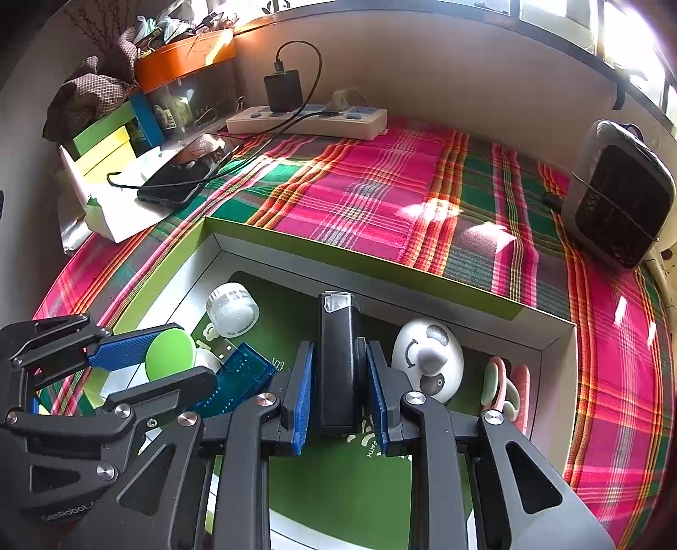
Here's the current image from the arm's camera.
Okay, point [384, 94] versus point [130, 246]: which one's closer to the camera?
point [130, 246]
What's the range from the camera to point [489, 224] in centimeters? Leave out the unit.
19.1
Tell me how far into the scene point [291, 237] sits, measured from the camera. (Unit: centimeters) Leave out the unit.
14.2
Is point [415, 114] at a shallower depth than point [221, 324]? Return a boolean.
False
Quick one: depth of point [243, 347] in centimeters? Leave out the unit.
12.4
